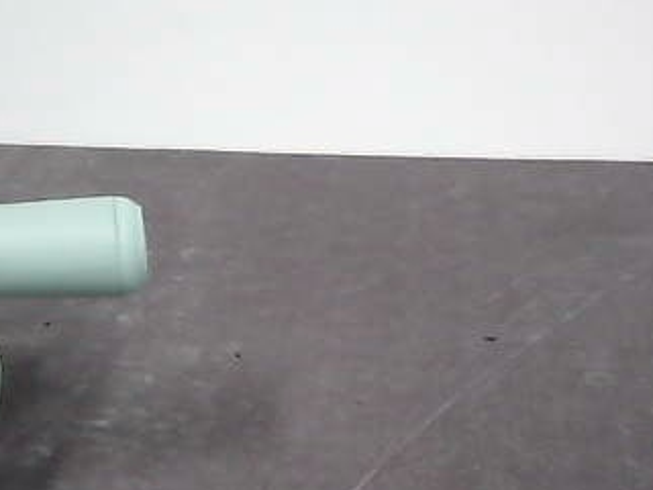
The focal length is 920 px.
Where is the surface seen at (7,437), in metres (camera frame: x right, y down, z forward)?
(-0.132, 0.080, 0.374)

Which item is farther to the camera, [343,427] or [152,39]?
[152,39]

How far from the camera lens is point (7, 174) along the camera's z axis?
2.185 feet

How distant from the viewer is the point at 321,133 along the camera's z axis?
71.9cm

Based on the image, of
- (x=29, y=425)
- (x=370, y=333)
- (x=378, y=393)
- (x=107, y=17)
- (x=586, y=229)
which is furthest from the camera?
(x=107, y=17)

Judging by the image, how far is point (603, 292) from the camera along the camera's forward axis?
0.509 m

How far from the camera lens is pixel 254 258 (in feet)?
1.777

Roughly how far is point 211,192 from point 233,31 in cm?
13.1

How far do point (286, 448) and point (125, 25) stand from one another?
1.401 ft

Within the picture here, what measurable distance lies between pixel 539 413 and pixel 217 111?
404 mm

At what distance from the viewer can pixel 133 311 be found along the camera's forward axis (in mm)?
478

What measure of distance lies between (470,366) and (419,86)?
0.321 m

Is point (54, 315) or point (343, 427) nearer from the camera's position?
point (343, 427)

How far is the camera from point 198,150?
0.729 m

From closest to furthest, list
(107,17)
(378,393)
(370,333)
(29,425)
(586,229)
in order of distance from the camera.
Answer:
(29,425) → (378,393) → (370,333) → (586,229) → (107,17)

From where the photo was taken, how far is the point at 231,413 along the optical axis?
0.394 metres

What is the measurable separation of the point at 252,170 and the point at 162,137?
0.291ft

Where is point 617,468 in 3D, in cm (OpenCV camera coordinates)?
(11.6, 8.9, 36.3)

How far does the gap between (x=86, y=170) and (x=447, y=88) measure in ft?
0.901

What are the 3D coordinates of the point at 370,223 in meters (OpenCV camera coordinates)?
(0.028, -0.014, 0.596)

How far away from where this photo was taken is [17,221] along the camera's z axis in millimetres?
282

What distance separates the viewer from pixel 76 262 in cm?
28.0

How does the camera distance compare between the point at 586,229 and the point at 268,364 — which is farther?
the point at 586,229
